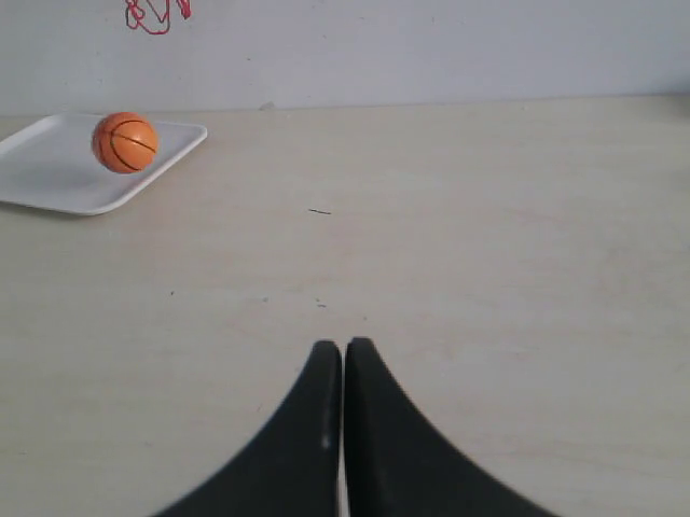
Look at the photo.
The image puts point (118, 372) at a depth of 34 cm.
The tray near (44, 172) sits 59 cm from the camera.
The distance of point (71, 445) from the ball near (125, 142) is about 30 cm.
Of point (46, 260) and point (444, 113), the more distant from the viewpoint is point (444, 113).
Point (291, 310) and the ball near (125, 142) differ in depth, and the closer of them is point (291, 310).
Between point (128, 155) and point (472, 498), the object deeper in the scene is point (128, 155).
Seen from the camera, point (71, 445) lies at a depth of 30 cm.
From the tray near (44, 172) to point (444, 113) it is 46 cm.
